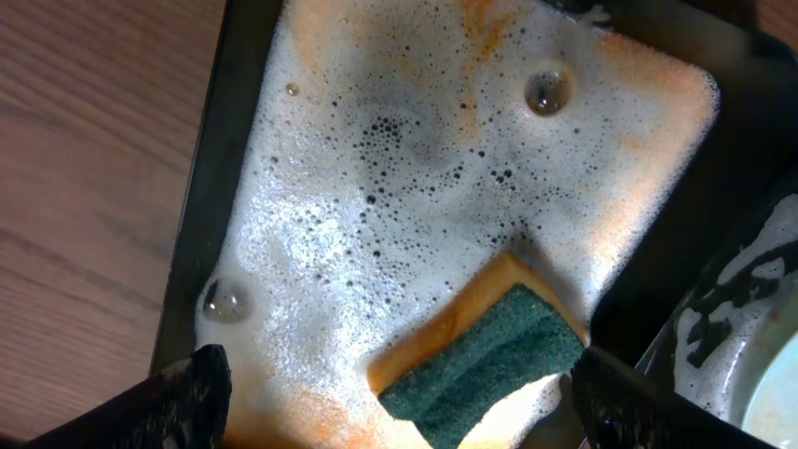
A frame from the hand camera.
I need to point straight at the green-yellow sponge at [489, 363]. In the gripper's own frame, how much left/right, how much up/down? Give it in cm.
3.9 right / 5.9 down
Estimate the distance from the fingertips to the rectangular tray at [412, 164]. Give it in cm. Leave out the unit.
9.8
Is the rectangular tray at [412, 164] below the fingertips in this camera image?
no
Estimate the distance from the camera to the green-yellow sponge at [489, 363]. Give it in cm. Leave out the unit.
17.6
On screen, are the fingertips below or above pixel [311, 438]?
above
